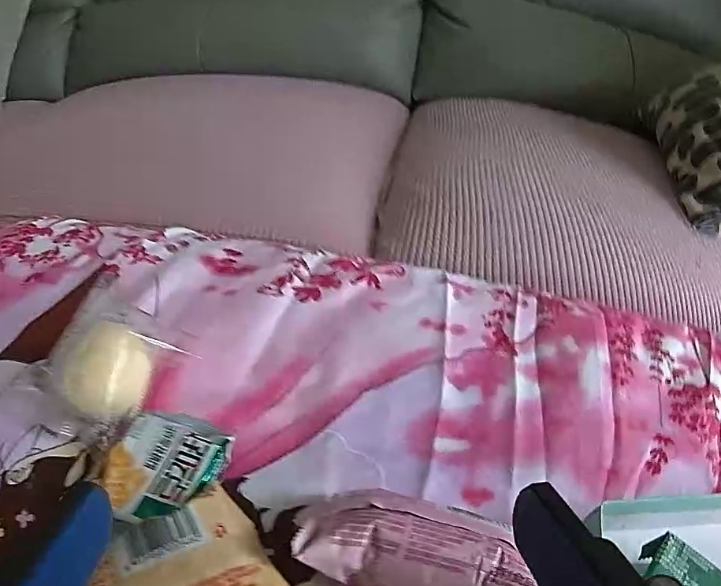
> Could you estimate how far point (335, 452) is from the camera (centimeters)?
24.3 centimeters.
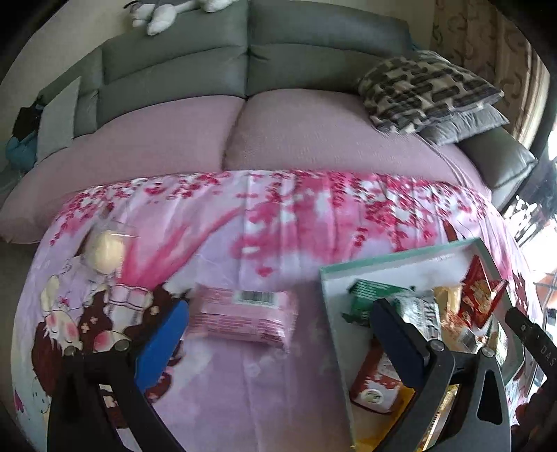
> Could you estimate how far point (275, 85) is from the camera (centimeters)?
68.5 centimeters.
